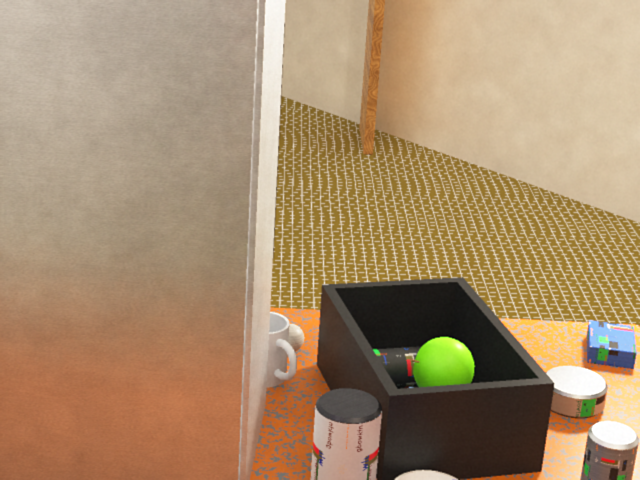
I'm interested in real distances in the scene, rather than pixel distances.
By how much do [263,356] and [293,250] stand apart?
7.433ft

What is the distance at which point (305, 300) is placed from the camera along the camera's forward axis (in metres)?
3.42

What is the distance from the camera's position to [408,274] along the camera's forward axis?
3624mm

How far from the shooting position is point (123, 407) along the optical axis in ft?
4.31

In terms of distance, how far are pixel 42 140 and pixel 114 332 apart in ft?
0.70

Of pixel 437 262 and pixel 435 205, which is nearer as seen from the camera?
pixel 437 262

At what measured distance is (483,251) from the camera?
150.50 inches

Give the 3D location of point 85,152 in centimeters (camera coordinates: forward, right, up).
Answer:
(120.9, -22.9, 8.6)

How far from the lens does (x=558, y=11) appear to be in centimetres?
418.8

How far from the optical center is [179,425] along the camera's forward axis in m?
1.32

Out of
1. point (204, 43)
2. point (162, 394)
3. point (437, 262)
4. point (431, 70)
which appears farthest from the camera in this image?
point (431, 70)

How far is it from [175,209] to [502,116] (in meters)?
3.36

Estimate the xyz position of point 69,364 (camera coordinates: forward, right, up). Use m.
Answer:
(1.298, -0.263, -0.131)

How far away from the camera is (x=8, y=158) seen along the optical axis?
121.6cm

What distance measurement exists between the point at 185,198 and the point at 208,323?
138 mm

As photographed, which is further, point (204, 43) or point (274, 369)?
point (274, 369)

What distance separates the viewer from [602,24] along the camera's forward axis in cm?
407.3

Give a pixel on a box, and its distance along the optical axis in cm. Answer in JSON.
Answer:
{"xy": [611, 344], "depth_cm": 173.8}
